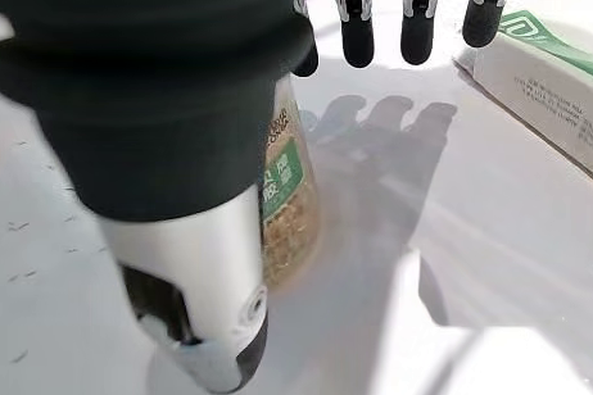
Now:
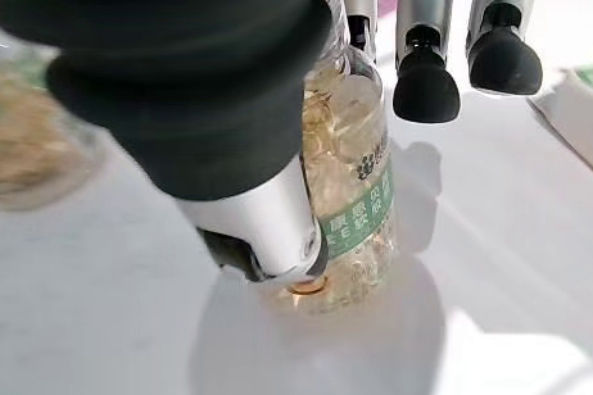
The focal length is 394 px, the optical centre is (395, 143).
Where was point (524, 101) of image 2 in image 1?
[447, 60]
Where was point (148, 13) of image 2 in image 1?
on the gripper
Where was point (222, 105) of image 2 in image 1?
on the gripper
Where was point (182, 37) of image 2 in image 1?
on the gripper
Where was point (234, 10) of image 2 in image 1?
on the gripper
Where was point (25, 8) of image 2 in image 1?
on the gripper
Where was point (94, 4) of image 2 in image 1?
on the gripper
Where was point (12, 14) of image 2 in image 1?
on the gripper
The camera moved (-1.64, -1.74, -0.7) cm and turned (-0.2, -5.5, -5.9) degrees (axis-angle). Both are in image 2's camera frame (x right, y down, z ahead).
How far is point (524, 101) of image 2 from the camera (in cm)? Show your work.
Match in image 1: (447, 60)
Lens distortion: small
Without the rotation = (447, 60) rotated by (0.2, 5.5, 5.9) degrees = (495, 65)
Parallax in y = 65 − 101 = -36 px
Pixels from centre = 65 − 143 = -78 px
Depth = (focal length × move down − pixels from centre × move ahead) / parallax = (394 × (-1.74) − (-78) × (-0.7)) / (-36) = (-685.56 − 54.6) / (-36) = -740.16 / (-36) = 20.6 cm
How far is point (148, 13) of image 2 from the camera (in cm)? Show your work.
Match in image 1: it moves with the camera, so can't triangulate
Depth by eye ≈ 4.1 cm
